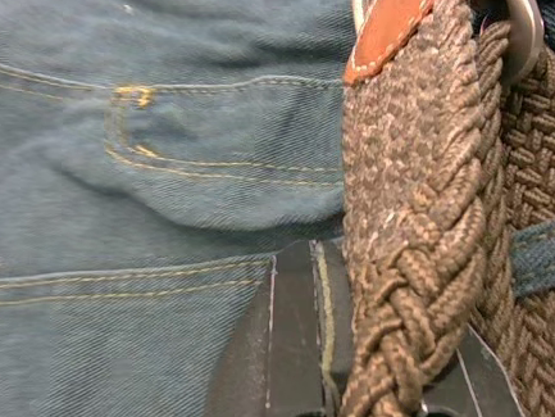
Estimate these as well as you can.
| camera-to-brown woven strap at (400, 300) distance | 6 cm |
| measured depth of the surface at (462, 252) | 6 cm |
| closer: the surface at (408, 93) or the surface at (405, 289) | the surface at (405, 289) |
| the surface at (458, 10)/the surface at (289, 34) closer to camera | the surface at (458, 10) |
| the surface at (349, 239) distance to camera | 8 cm |
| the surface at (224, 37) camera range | 19 cm |
